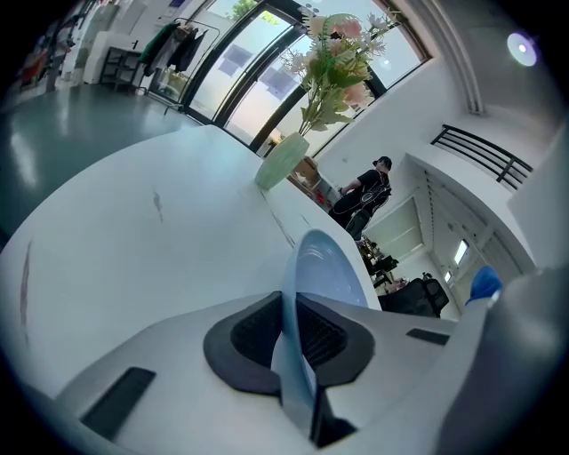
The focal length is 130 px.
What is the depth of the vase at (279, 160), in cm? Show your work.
Physical span ≈ 5.5 cm
Edges: (270, 151), (291, 172)
Apparent span = sqrt((291 - 270)^2 + (172 - 151)^2) = 30 px
Distance = focal length * physical span / apparent span = 130 * 5.5 / 30 = 23.8 cm
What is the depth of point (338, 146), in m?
1.983
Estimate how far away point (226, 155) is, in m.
0.250
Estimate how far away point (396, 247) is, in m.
3.971
